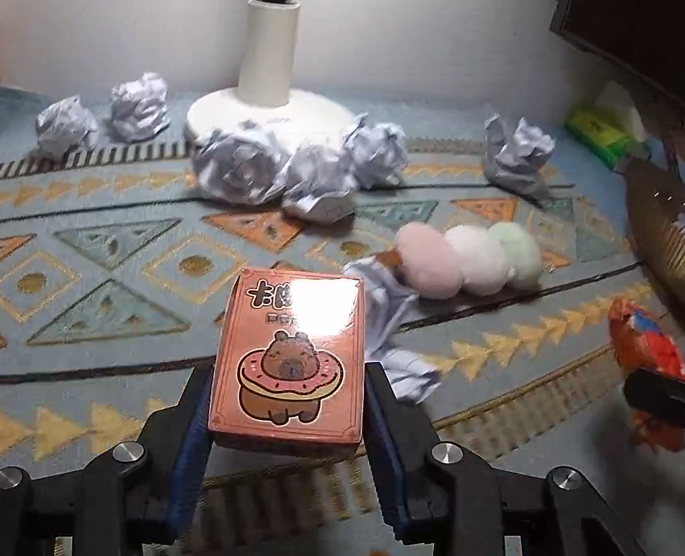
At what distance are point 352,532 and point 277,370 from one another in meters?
0.095

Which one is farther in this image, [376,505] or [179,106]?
[179,106]

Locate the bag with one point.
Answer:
(644, 350)

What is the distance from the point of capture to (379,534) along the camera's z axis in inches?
5.75

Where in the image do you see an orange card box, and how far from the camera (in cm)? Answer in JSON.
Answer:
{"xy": [290, 357], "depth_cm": 10.0}

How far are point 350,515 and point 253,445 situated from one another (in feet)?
0.275

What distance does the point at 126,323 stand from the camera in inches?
7.40

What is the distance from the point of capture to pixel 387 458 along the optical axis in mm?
81

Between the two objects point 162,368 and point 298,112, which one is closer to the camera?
point 162,368

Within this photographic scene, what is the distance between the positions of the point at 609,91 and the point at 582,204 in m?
0.337

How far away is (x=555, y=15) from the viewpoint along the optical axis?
35.9cm

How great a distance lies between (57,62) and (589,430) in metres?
0.529

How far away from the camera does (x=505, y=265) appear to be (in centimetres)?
25.1

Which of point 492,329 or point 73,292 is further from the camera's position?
point 492,329

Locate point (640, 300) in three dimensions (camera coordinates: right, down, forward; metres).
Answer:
(0.275, 0.022, 0.308)

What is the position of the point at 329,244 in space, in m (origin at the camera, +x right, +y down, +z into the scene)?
(-0.008, -0.021, 0.263)

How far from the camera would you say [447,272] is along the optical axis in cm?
23.3

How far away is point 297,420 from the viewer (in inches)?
3.60

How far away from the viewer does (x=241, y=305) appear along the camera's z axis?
10.8 cm
